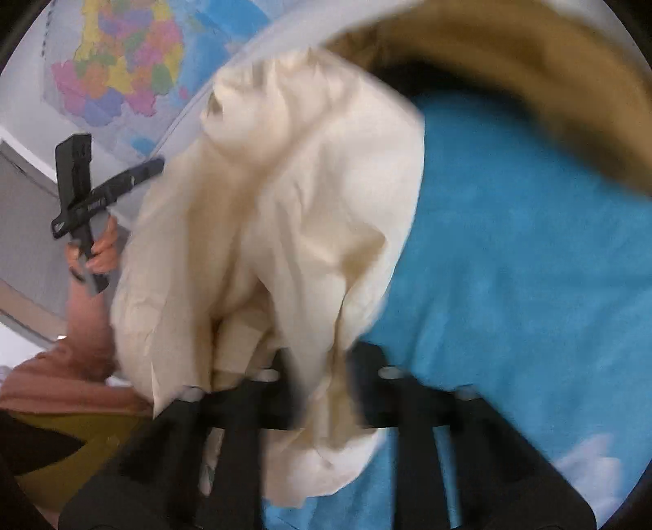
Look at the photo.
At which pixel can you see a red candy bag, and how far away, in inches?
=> I don't see the red candy bag anywhere in the frame.
Tell me the distance from the viewpoint to the point at (476, 334).
=> Depth: 4.3in.
Along the viewing direction, how far away is the point at (398, 362)?
=> I'd say 5.0in.
